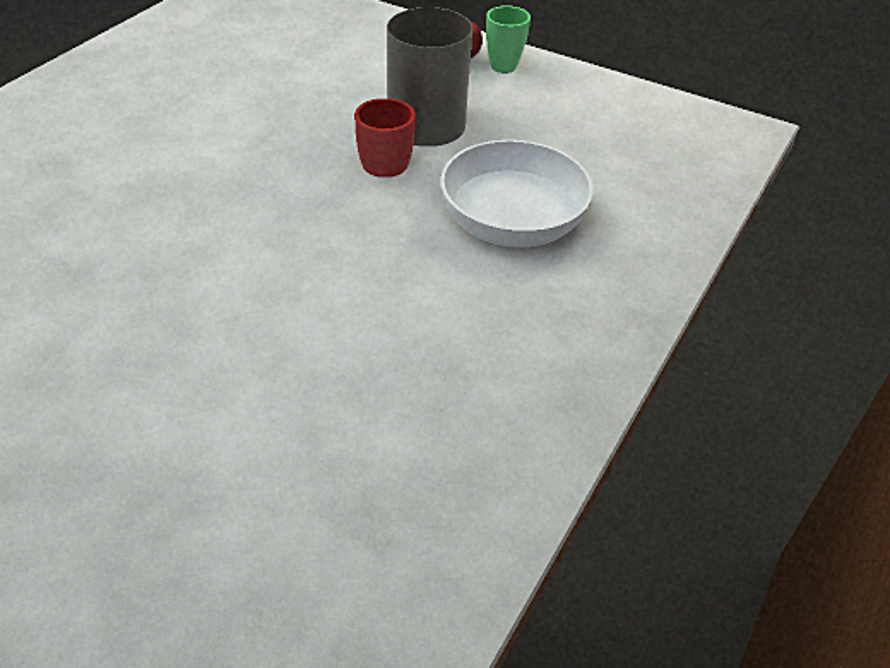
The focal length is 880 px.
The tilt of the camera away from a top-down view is 44 deg.
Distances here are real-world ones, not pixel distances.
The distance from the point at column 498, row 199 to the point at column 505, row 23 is 271 mm.
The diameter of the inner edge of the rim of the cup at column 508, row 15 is 42 mm.
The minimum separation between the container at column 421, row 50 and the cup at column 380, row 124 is 13 mm.
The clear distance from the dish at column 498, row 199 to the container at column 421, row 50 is 50 mm.
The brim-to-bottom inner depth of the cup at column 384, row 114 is 50 mm.
